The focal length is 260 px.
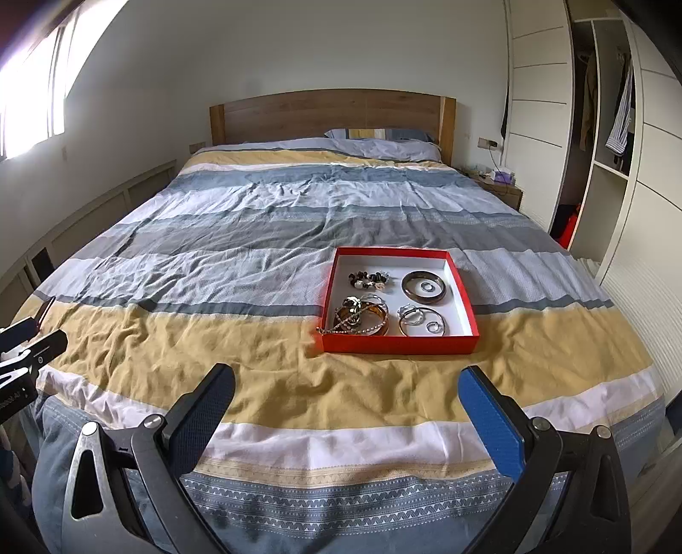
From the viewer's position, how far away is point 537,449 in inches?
1.93

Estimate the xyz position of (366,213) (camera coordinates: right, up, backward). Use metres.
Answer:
(0.053, 0.210, -0.696)

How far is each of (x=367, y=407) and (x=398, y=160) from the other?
1.526m

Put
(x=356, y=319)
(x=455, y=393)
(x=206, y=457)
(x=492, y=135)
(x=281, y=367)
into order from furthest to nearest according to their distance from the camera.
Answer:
(x=492, y=135)
(x=356, y=319)
(x=281, y=367)
(x=455, y=393)
(x=206, y=457)

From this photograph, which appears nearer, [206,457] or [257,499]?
[257,499]

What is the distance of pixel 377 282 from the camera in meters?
0.438

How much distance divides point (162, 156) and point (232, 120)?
2.235 feet

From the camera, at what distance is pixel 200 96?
1.428 metres

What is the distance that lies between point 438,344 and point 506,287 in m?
0.226

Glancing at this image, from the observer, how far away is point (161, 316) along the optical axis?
36.7 cm

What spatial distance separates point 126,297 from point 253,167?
1.115m

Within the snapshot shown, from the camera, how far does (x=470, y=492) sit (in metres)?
0.166

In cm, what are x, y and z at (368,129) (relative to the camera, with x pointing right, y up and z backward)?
(15.0, 113.2, -159.3)

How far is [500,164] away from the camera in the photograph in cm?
173.1

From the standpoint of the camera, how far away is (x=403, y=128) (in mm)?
1600

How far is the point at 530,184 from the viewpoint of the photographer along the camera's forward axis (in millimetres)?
1416

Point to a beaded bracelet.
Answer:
(368, 279)

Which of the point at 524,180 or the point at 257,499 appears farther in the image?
the point at 524,180
